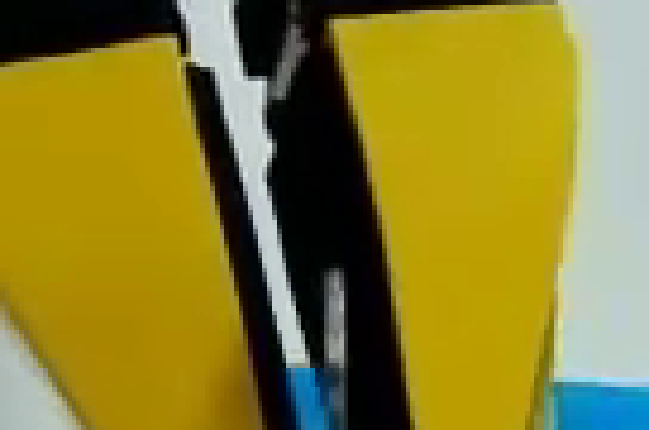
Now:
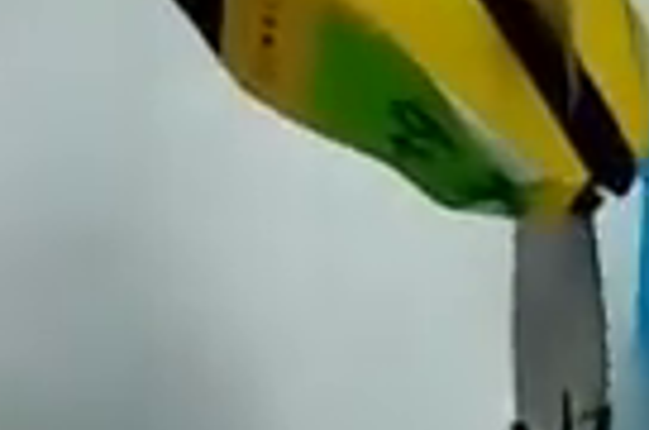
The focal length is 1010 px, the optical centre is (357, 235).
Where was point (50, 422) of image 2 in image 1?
out of view
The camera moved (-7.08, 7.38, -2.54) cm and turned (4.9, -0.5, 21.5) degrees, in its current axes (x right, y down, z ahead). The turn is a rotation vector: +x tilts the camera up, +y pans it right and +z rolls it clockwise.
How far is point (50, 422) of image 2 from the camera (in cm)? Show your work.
In image 1: out of view, so can't triangulate
Depth ~ 22.3 cm
